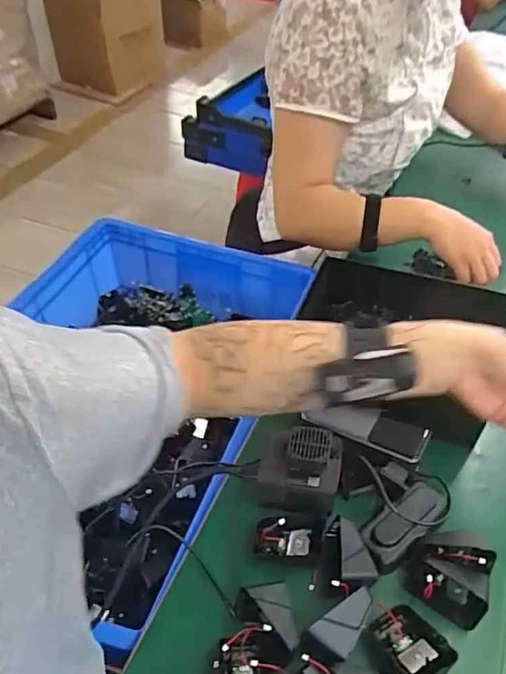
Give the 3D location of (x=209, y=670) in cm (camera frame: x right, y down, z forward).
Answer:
(-3.6, 26.5, 36.3)

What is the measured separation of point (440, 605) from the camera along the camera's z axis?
1.343ft

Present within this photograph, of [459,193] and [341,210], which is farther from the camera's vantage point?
[459,193]

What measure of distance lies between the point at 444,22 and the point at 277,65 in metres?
0.324

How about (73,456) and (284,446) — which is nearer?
(73,456)

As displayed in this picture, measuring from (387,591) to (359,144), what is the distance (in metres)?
0.673

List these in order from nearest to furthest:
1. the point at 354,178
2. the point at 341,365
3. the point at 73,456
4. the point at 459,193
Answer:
the point at 73,456 → the point at 341,365 → the point at 354,178 → the point at 459,193

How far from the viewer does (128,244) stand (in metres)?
0.972

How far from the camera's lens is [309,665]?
0.345 m

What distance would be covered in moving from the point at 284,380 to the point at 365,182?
0.622 metres

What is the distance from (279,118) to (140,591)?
658 millimetres

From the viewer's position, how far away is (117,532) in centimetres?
60.1

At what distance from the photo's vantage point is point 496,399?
1.354 ft

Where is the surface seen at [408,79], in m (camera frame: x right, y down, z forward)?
(0.236, -0.356, 0.872)

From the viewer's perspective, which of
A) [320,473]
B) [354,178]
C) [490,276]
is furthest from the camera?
[354,178]

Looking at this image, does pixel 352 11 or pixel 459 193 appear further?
pixel 459 193

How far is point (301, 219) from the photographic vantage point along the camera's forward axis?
800mm

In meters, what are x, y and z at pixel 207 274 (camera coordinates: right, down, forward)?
(-0.072, -0.087, 0.955)

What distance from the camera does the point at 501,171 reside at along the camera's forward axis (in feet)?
3.511

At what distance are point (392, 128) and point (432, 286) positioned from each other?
0.998ft

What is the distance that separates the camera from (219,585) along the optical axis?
43.0 cm

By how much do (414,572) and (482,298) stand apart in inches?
14.47

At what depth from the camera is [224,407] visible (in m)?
0.417
